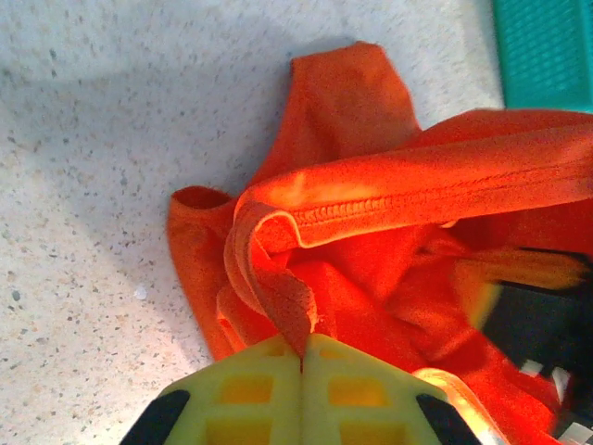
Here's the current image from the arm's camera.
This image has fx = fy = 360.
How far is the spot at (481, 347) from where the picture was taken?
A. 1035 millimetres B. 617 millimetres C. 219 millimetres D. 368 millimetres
C

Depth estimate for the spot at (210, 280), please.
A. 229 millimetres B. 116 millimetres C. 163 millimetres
A

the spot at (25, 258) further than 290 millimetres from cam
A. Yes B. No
B

